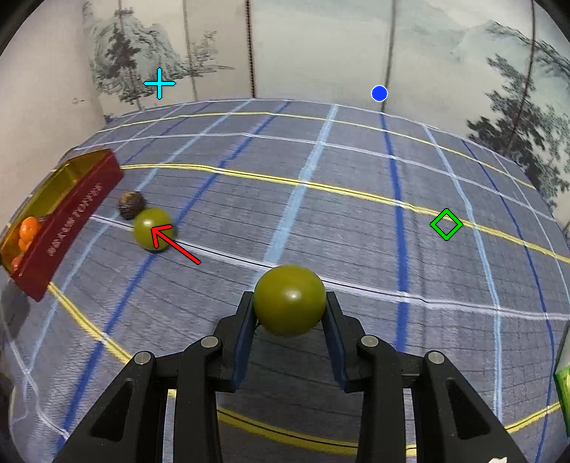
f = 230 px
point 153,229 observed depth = 167 mm.
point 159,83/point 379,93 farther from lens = Point 159,83.
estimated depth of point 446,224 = 199 mm.
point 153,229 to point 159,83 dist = 1384 mm.
